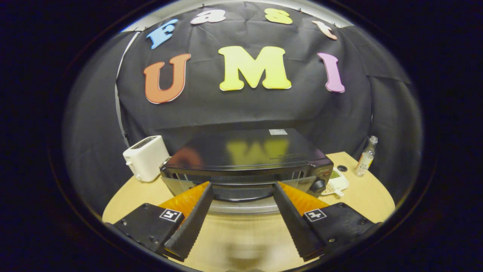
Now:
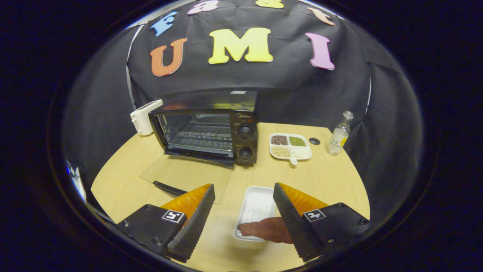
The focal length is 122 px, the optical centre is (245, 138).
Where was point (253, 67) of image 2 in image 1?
[271, 96]
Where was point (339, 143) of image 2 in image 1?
[367, 166]
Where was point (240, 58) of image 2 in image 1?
[257, 84]
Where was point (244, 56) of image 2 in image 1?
[262, 82]
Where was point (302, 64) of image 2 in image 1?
[319, 90]
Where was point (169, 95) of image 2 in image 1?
[169, 130]
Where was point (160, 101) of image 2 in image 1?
[159, 138]
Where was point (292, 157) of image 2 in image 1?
[336, 190]
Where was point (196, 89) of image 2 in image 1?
[204, 122]
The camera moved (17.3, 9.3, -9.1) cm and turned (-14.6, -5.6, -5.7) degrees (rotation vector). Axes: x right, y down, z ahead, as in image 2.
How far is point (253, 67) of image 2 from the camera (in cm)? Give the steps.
Same point in image 1: (271, 96)
Lens distortion: too large to triangulate
Depth by eye ~ 56.8 cm
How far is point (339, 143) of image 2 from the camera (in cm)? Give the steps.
Same point in image 1: (367, 166)
Lens distortion: too large to triangulate
Depth by eye ~ 36.2 cm
